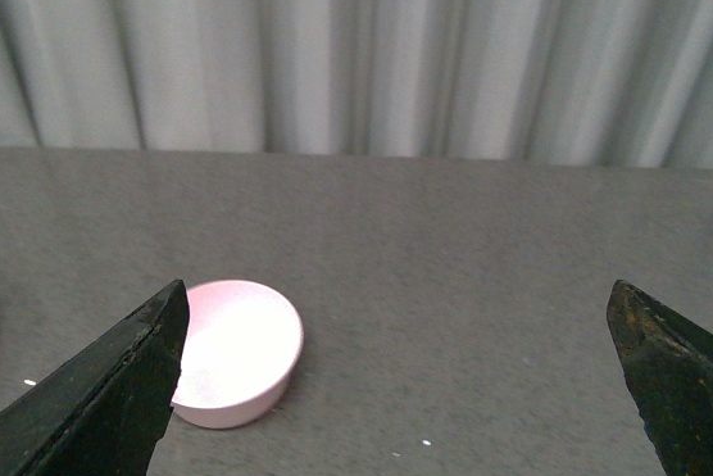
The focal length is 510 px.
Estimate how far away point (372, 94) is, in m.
0.72
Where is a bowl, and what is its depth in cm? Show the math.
Position in the image: (237, 352)
Opposite edges: (229, 427), (250, 281)
Size in the image = √((250 - 229)² + (427 - 281)²) = 148 px
Physical size ≈ 11.5 cm
Distance = focal length · physical size / size in the image = 510 · 11.5 / 148 = 39.6 cm
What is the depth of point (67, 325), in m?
0.45
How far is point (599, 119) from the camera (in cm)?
71.9
